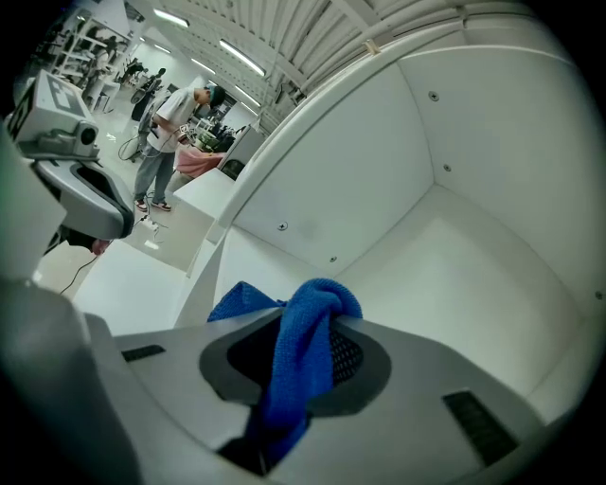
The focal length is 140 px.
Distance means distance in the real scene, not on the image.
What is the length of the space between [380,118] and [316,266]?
25.3 cm

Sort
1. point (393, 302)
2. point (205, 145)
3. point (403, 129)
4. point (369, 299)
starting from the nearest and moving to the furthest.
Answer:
point (403, 129)
point (393, 302)
point (369, 299)
point (205, 145)

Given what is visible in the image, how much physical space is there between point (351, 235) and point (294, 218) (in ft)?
0.37

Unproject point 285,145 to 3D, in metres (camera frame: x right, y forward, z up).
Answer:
(-0.017, 0.132, 0.097)

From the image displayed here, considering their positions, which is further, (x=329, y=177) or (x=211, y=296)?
(x=211, y=296)

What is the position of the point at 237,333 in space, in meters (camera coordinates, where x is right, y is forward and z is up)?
(-0.034, 0.063, -0.050)

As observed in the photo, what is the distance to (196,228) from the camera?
99.0cm

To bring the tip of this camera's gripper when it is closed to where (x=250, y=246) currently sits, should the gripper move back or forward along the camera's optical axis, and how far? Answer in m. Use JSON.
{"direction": "forward", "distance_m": 0.066}

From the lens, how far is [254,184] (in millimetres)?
149

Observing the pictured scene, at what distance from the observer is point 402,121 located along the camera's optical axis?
138mm

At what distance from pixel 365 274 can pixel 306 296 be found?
0.727 ft

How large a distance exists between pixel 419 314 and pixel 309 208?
0.771ft

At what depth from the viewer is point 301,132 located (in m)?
0.13

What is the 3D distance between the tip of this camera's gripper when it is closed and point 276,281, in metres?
0.07

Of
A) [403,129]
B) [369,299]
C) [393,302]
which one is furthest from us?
[369,299]

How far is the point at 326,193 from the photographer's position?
18.1 cm

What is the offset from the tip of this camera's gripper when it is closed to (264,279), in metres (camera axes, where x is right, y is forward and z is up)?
(-0.035, 0.048, 0.007)

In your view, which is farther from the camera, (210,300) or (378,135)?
(210,300)

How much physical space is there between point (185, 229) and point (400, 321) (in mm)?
1385

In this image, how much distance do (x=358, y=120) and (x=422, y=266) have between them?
9.41 inches

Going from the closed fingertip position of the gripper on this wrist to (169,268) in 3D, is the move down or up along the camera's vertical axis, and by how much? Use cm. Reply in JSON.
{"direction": "down", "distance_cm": 7.5}

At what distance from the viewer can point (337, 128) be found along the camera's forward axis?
0.436 feet

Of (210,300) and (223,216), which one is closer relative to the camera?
(223,216)

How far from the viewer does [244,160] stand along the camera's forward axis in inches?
78.35

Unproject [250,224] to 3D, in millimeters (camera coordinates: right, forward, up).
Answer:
(-66, 177, 19)

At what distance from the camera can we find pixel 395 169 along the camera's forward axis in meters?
0.18

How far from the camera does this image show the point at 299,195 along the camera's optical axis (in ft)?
0.56
